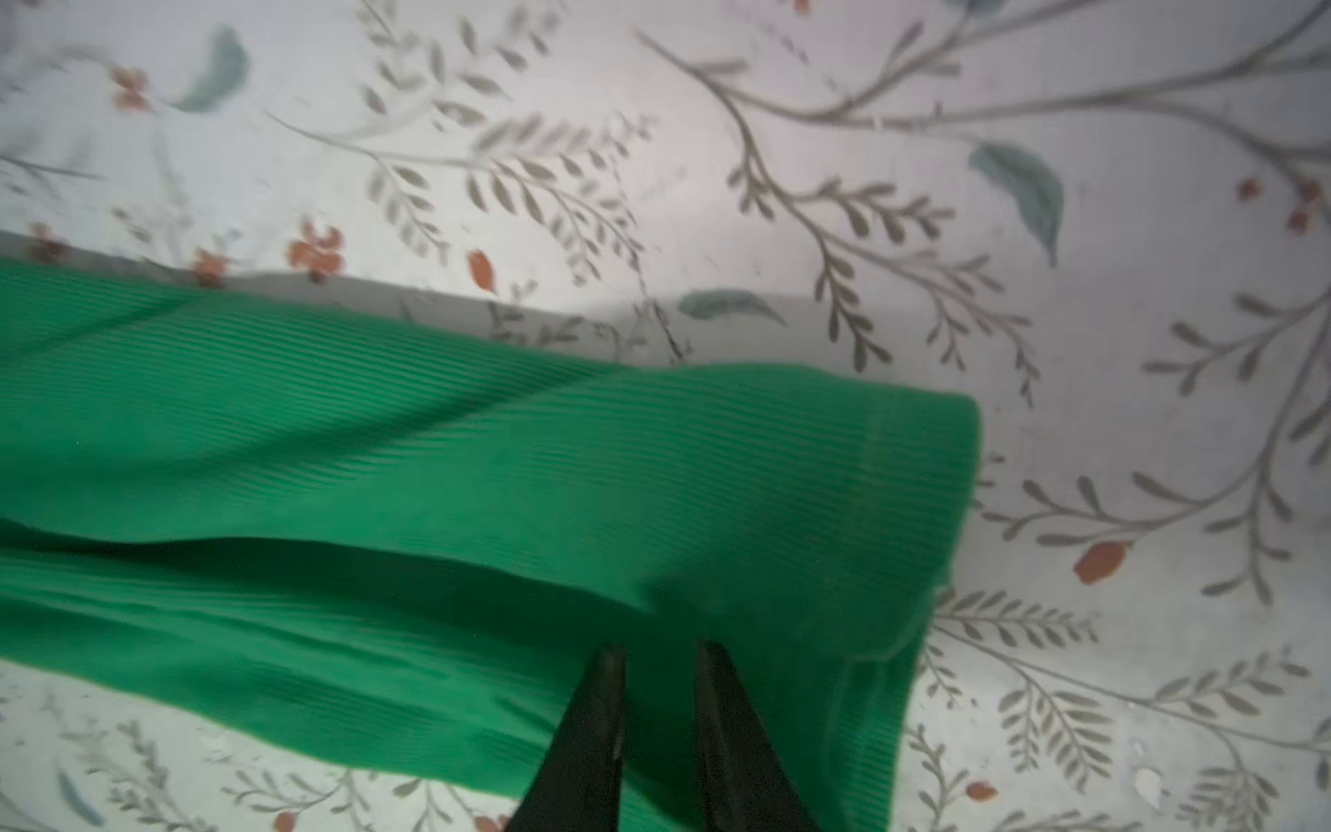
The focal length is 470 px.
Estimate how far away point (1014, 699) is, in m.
0.111
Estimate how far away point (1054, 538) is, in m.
0.105
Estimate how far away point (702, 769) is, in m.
0.085
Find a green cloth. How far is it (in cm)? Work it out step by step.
Position in the image: (339, 527)
Endpoints: (433, 777), (491, 343)
Span in pixels = √((491 − 433)² + (777 − 343)²) = 438 px
Physical span ≈ 11.7 cm
Distance from the camera = focal length × physical span ÷ span in pixels = 470 × 11.7 ÷ 438 = 12.6 cm
